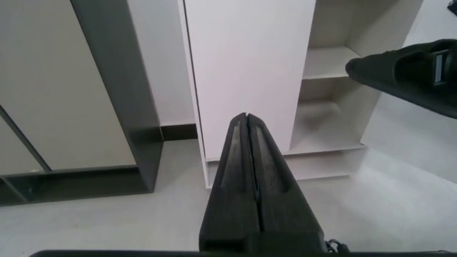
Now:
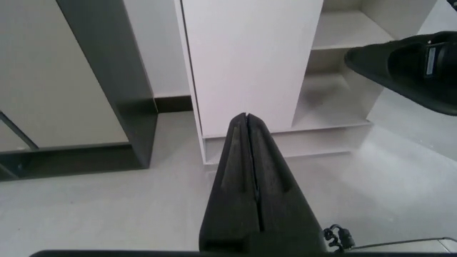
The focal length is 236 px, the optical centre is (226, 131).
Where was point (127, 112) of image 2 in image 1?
[136, 136]
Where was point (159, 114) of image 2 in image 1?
[165, 142]
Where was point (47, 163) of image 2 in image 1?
[56, 187]
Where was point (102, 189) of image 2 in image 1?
[107, 212]
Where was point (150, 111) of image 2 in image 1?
[156, 139]
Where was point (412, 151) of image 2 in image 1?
[410, 175]
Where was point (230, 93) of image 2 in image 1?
[230, 118]
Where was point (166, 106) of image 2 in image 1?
[172, 134]
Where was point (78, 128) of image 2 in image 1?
[90, 150]
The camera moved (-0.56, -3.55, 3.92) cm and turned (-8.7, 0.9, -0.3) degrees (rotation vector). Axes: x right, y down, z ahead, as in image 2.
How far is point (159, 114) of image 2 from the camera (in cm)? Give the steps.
In image 1: (165, 142)
Lens distortion: small
Without the rotation = (165, 142) rotated by (8.7, -0.9, 0.3) degrees = (161, 106)
Parallax in y = 106 − 114 = -8 px, too small to triangulate
Depth by eye ≈ 86.7 cm
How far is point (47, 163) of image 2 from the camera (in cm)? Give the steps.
In image 1: (56, 187)
Lens distortion: small
Without the rotation = (56, 187) rotated by (8.7, -0.9, 0.3) degrees = (54, 150)
Parallax in y = 150 − 163 = -13 px
Pixels from centre = 150 − 131 = 19 px
Depth = (focal length × move down − pixels from centre × move ahead) ÷ parallax = (236 × (-3.55) − 19 × 3.92) ÷ (-13) = (-837.8 − 74.48) ÷ (-13) = -912.28 ÷ (-13) = 70.2 cm
